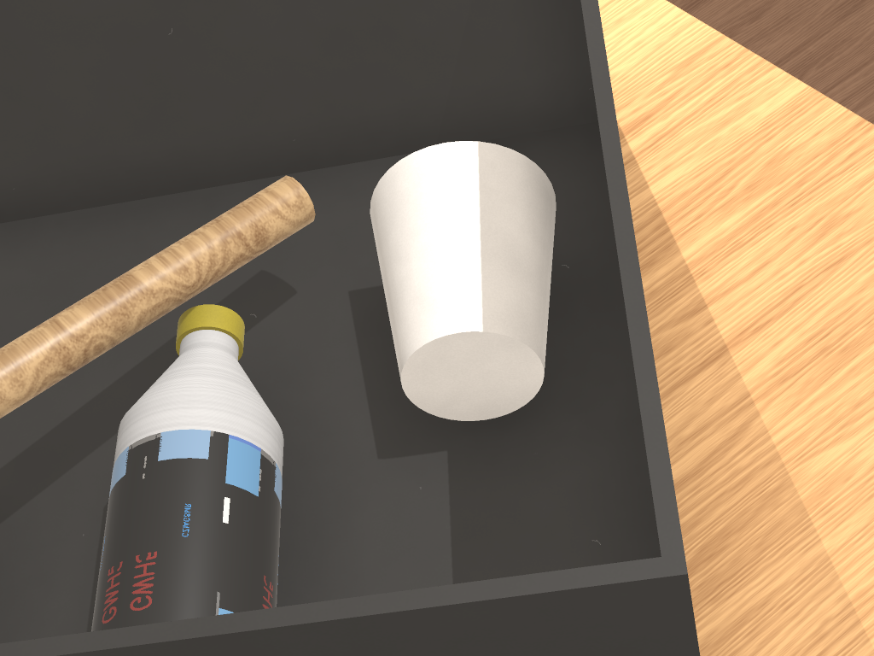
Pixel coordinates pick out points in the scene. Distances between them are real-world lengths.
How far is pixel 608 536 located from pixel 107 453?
237 millimetres

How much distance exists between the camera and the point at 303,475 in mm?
667

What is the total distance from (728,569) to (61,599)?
0.28 metres

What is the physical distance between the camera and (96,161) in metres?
0.78

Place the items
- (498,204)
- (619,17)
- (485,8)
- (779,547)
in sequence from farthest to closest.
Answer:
1. (619,17)
2. (485,8)
3. (498,204)
4. (779,547)

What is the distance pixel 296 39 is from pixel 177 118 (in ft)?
0.26

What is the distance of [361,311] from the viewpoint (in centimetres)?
72.2

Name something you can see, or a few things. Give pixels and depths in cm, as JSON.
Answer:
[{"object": "cup", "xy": [467, 276], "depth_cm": 62.1}]

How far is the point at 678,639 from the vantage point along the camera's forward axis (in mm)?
377

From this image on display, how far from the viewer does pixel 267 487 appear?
2.006ft

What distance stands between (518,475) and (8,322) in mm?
286

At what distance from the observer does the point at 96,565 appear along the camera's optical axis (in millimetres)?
659

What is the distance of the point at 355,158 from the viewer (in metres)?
0.79

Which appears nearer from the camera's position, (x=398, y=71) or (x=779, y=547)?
(x=779, y=547)

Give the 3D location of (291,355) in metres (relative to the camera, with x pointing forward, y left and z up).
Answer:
(0.714, 0.068, -0.013)

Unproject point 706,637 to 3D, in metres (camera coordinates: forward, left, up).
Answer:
(0.583, -0.103, -0.119)

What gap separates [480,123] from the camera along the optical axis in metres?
0.77

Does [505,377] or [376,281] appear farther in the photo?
[376,281]
